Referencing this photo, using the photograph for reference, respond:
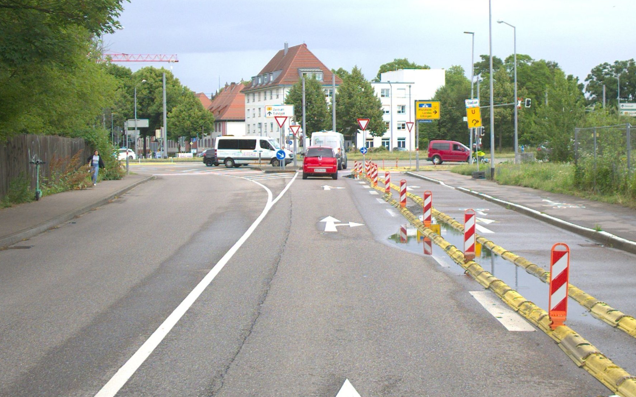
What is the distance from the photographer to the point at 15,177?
34.7 metres

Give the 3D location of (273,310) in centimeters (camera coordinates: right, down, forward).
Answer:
(-40, 100, 1101)

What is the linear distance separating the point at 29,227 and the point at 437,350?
14.1 metres

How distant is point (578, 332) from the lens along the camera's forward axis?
10.1 meters

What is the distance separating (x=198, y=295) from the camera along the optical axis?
12.3m

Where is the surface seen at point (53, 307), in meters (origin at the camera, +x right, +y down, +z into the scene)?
(-2.47, 1.01, 11.50)

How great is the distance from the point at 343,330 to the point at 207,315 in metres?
1.39

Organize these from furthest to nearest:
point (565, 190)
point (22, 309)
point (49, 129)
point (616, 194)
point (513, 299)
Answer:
point (49, 129) > point (565, 190) > point (616, 194) > point (513, 299) > point (22, 309)

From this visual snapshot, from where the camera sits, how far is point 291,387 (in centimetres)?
751

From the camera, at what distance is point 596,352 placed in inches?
340

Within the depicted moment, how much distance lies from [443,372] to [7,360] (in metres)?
3.04

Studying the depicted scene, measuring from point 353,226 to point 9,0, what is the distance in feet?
29.1

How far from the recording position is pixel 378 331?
986cm

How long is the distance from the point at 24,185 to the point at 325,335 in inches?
1022

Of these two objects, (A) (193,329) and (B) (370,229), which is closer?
(A) (193,329)

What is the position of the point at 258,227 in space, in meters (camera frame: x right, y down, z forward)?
(-1.05, 0.52, 21.95)

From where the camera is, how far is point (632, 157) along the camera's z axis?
1286 inches

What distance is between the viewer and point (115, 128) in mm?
62413

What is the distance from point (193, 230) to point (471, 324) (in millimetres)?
11456

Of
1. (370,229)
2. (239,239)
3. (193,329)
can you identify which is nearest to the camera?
(193,329)

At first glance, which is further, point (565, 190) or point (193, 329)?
point (565, 190)

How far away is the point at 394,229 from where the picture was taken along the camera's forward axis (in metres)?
21.4

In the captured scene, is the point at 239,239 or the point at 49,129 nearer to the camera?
the point at 239,239
